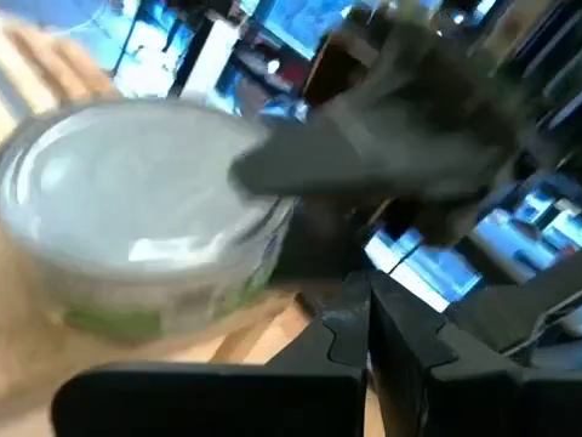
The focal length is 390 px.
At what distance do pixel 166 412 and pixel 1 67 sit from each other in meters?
0.26

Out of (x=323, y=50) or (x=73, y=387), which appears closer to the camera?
(x=73, y=387)

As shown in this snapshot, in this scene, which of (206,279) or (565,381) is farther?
(206,279)

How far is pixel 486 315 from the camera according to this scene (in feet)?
1.20

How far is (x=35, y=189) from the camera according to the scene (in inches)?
4.42

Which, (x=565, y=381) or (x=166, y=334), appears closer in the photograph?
(x=565, y=381)

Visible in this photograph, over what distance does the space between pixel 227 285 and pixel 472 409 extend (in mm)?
88

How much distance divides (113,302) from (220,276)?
0.092ft

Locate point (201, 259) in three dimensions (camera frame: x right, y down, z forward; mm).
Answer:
(-23, 11, 107)

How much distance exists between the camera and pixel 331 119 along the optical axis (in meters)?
0.12

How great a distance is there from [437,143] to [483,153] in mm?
16

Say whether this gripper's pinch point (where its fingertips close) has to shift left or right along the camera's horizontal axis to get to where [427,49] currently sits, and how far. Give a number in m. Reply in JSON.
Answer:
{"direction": "right", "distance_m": 0.025}

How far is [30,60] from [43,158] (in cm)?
17.9

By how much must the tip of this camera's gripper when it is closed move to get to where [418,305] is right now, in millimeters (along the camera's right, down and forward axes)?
(7, -2, -27)

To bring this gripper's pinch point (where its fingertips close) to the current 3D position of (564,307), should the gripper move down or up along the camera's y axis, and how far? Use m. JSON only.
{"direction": "down", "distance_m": 0.067}

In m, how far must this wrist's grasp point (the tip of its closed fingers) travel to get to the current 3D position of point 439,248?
0.08

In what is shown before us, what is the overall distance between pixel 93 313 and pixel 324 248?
92mm

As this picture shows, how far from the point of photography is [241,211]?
11.7 centimetres

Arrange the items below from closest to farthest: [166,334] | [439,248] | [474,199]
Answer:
[166,334] → [474,199] → [439,248]

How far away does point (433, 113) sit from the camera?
5.05 inches

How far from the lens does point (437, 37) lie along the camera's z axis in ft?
0.40

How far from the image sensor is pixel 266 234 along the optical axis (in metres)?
0.12

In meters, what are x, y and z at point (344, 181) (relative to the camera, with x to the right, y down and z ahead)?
(0.015, -0.010, 0.109)

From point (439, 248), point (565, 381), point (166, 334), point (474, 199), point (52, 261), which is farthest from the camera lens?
point (439, 248)

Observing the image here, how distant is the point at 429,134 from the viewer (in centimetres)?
12.4

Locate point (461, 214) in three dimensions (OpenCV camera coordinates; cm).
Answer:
(7.0, -0.2, 15.4)

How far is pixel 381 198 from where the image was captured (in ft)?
0.38
